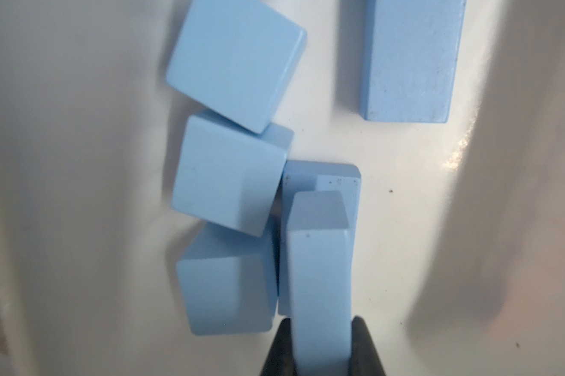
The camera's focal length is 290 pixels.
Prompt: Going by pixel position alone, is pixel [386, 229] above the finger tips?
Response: yes

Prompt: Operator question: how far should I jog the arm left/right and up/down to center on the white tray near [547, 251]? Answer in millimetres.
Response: 87 mm right / 10 mm up

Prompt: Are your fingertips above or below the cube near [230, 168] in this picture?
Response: below

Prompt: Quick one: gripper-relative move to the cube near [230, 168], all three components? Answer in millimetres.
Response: 28 mm left / 48 mm up / 15 mm forward

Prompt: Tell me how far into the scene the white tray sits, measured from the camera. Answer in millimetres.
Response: 112 mm

